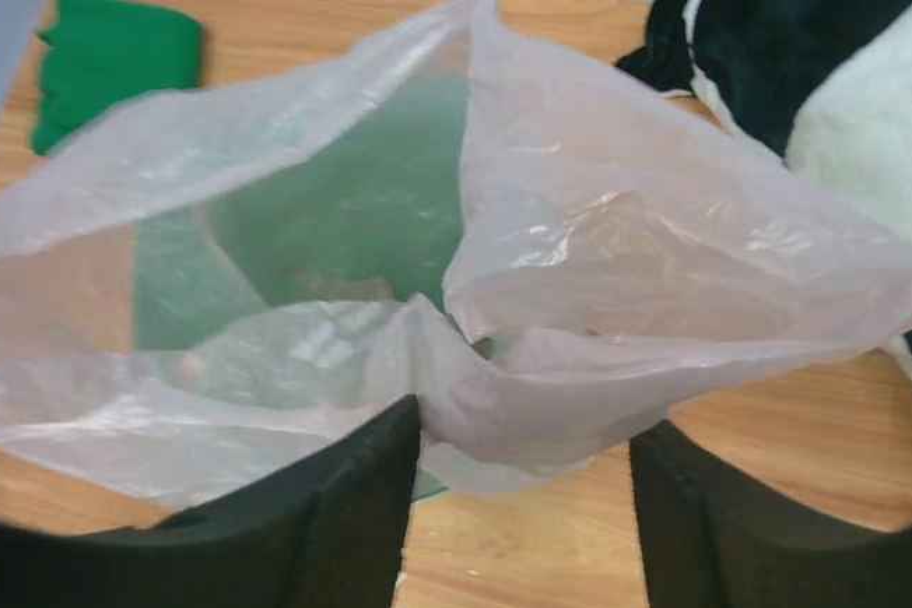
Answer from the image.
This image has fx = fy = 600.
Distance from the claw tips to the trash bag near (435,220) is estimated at 276 mm.
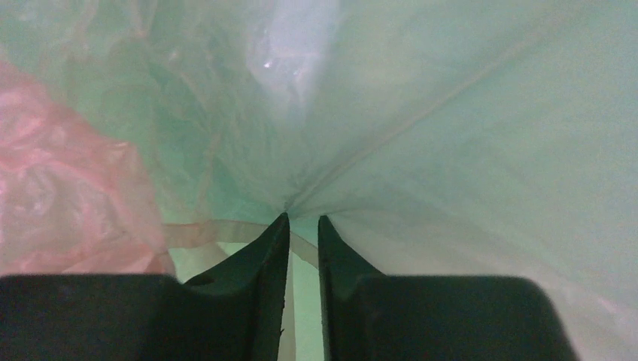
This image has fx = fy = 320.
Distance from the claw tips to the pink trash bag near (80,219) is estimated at 148 mm.
